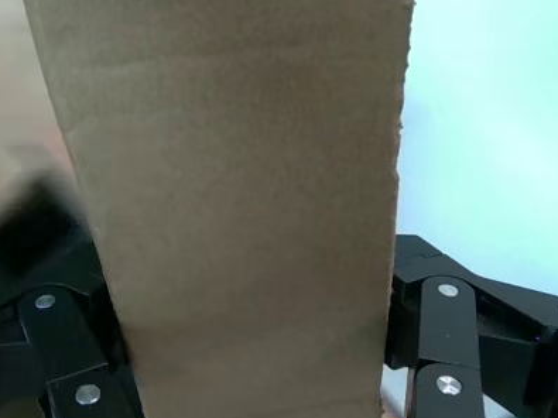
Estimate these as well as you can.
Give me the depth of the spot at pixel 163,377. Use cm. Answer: 13.0 cm
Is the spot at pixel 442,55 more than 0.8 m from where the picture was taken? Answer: no
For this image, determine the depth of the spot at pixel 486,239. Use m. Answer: 0.526 m
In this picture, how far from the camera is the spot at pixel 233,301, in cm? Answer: 12.1 cm
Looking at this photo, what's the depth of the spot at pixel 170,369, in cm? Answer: 12.9 cm
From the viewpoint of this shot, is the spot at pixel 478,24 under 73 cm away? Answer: yes
